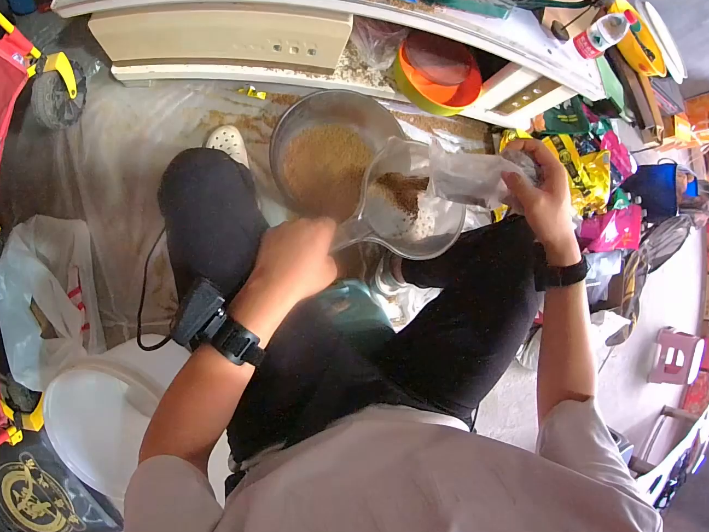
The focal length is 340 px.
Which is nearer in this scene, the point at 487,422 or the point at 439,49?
the point at 439,49

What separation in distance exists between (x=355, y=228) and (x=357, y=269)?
44.8cm

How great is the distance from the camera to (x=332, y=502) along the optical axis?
0.773 feet

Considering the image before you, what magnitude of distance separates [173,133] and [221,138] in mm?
164

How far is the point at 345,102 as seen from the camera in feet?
2.676

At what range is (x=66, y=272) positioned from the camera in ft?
1.900

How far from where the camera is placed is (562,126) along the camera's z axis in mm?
935

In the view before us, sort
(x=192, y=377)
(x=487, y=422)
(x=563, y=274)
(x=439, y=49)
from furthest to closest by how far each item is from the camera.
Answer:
(x=487, y=422), (x=439, y=49), (x=563, y=274), (x=192, y=377)

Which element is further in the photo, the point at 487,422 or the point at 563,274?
the point at 487,422

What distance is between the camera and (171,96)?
2.391 feet

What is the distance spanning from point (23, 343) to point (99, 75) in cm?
78.8

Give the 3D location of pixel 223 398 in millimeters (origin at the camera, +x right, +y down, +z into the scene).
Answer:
(-126, 134, 296)

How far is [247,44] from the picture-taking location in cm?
60.5

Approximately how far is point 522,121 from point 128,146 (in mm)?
1197

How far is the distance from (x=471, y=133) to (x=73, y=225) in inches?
45.98

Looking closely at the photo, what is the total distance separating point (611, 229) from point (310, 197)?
1.068 meters

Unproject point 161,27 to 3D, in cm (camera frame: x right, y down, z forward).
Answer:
(-41.0, -52.1, 50.2)

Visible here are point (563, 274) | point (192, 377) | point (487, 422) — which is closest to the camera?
point (192, 377)

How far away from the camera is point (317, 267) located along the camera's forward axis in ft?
1.187

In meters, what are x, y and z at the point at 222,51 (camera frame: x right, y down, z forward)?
(-0.292, -0.492, 0.608)

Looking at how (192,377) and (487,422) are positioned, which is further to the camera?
(487,422)

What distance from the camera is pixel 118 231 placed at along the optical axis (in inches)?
28.62

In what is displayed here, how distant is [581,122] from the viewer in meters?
0.912
